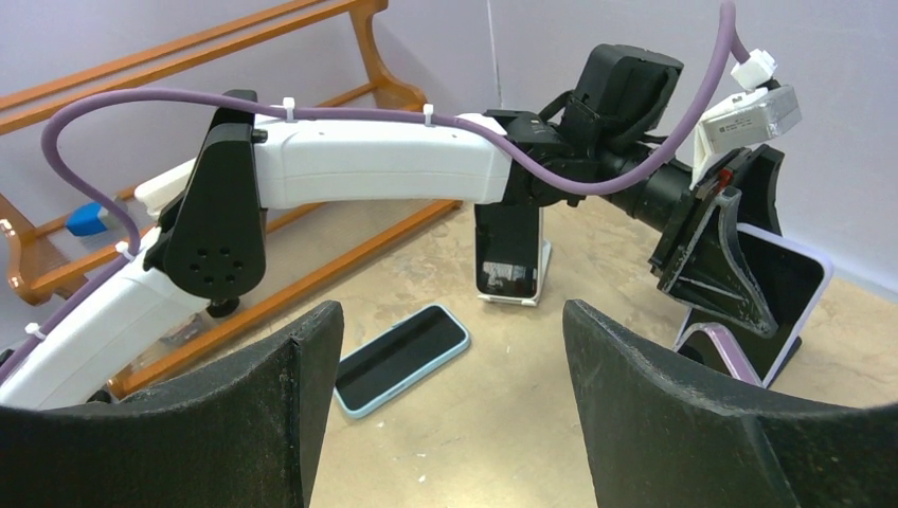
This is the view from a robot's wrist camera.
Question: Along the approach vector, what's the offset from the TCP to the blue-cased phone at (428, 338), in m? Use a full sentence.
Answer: In the gripper's forward direction, the gap from the tips to the blue-cased phone at (428, 338) measures 0.170 m.

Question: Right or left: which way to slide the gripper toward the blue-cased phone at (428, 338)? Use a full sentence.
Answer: Measured against the claw, the blue-cased phone at (428, 338) lies left.

